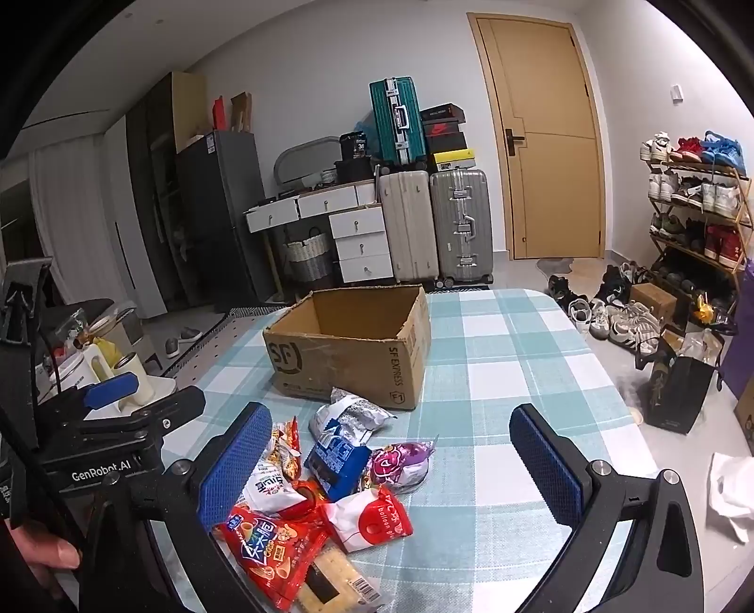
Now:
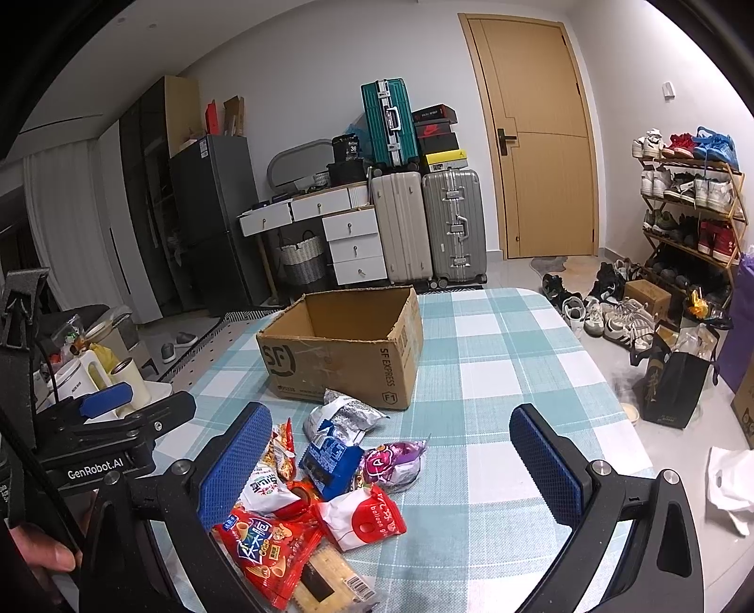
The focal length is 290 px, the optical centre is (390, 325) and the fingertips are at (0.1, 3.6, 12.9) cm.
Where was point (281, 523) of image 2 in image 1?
[286, 523]
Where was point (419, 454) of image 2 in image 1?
[427, 455]
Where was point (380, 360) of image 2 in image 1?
[389, 359]
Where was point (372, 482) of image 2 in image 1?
[379, 483]
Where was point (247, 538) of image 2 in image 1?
[251, 539]
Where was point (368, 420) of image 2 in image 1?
[375, 420]
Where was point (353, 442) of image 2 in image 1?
[360, 442]
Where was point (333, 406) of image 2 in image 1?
[340, 405]
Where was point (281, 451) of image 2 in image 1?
[286, 449]
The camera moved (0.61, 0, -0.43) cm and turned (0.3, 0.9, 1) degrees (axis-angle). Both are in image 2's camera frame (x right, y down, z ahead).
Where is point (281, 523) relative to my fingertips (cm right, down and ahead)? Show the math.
Match in image 1: (286, 523)
Lens distortion: too large to triangulate
Estimated depth ≈ 20.2 cm
Right of the camera ≈ -9.8 cm
Down from the camera ≈ 17.8 cm
Offset = (right, down, depth) - fingertips = (-9.8, 17.8, 20.2) - (0.1, 3.6, 12.9) = (-9.9, 14.2, 7.3) cm
Between the fingers? no
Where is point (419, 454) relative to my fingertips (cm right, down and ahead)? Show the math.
Match in image 1: (427, 455)
Lens distortion: small
Without the rotation = (427, 455) rotated by (-0.3, -0.9, -1) degrees = (425, 456)
Parallax in x = 425 - 419 = 6 px, too small to triangulate
Estimated depth ≈ 26.2 cm
Right of the camera ≈ 2.8 cm
Down from the camera ≈ 12.6 cm
Offset = (right, down, depth) - fingertips = (2.8, 12.6, 26.2) - (0.1, 3.6, 12.9) = (2.7, 9.0, 13.3) cm
Between the fingers? no
